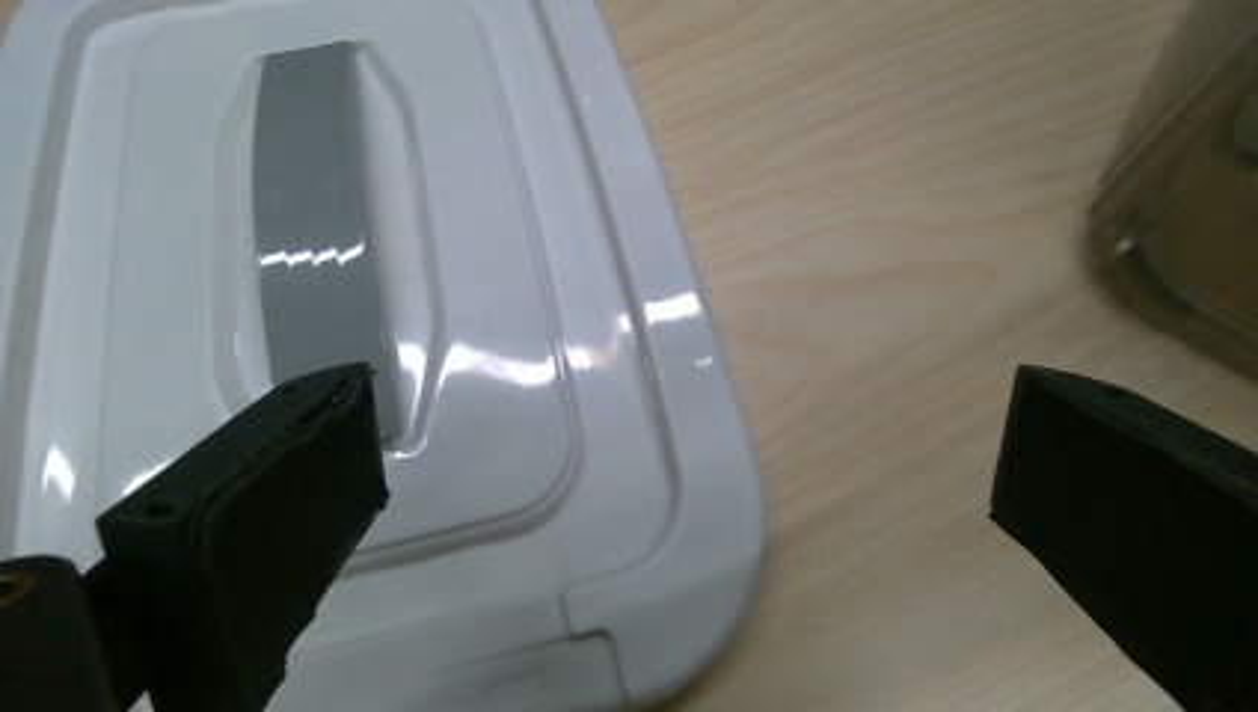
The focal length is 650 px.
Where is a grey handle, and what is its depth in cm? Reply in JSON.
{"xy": [313, 223], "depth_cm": 15.1}
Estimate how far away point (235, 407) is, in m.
0.149
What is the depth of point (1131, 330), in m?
0.168
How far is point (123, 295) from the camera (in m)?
0.160
